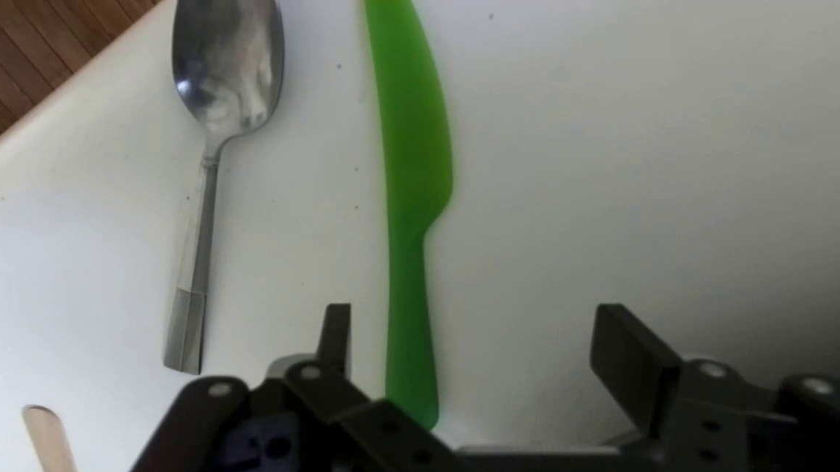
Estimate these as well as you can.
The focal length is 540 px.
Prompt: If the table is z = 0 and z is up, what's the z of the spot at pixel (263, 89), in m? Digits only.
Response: 0.017

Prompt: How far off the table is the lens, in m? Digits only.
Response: 0.177

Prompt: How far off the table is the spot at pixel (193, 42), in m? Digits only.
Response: 0.019

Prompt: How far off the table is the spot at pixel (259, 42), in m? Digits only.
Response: 0.020

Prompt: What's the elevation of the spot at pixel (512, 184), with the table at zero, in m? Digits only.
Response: 0.000

